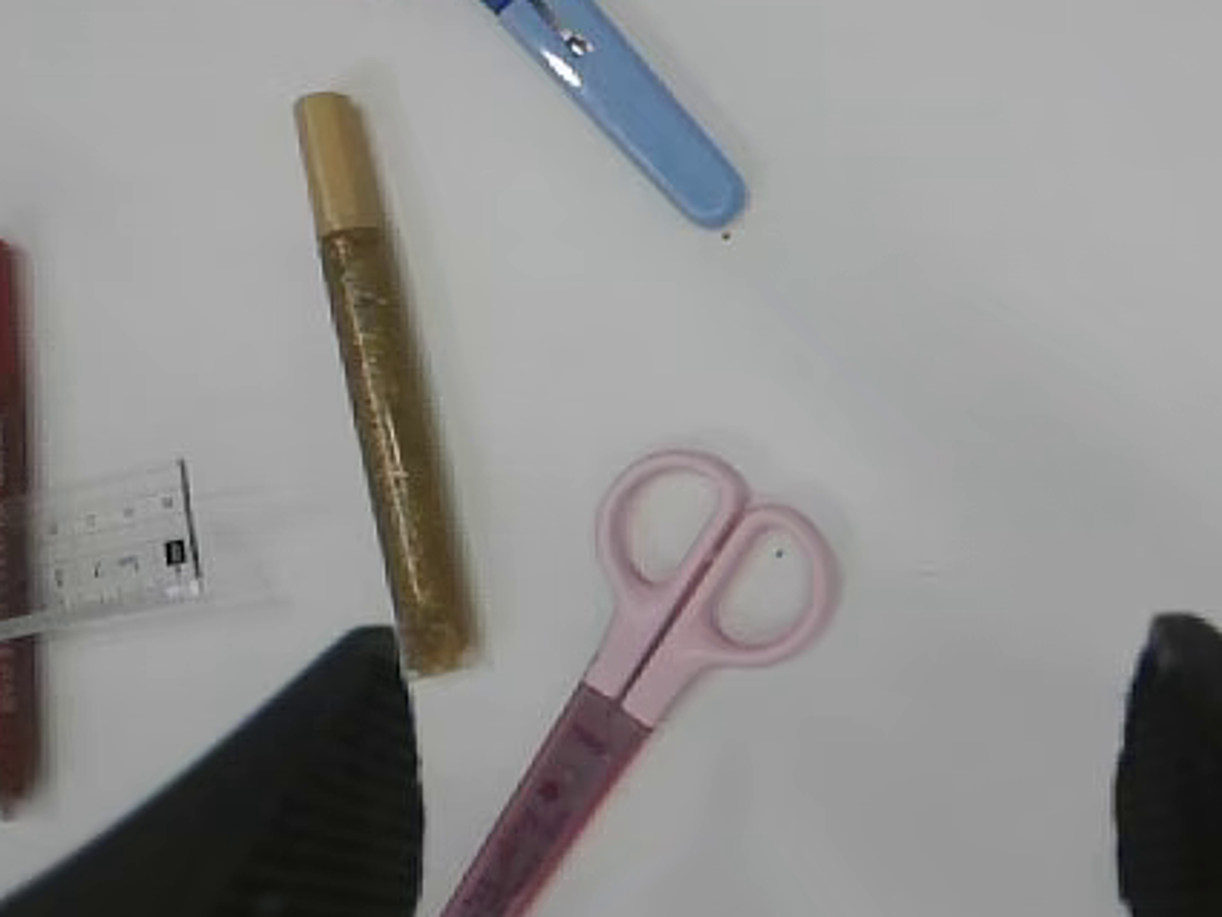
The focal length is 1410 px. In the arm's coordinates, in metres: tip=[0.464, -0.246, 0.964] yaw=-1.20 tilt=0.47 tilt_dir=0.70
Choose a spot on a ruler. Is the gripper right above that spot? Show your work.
Ruler: pixel (113, 541)
Where the gripper would land: (883, 494)
Error right in the picture ≈ -0.162 m
Error up in the picture ≈ -0.008 m
Picture right, in the arm's axes = (cos(yaw), sin(yaw)) = (cos(-1.20), sin(-1.20)) = (0.362, -0.932)
Picture up, in the arm's axes = (-sin(yaw), cos(yaw)) = (0.932, 0.362)
Move = error right * picture right + error up * picture up = -0.162 * (0.362, -0.932) + (-0.008) * (0.932, 0.362) = (-0.066, 0.148) m
New position = tip + move = (0.464, -0.246) + (-0.066, 0.148) = (0.398, -0.098) m
Length of the move = sqrt((-0.066)^2 + 0.148^2) = 0.162 m
Lined up (within 0.02 m)? 0.162 >= 0.02, so no
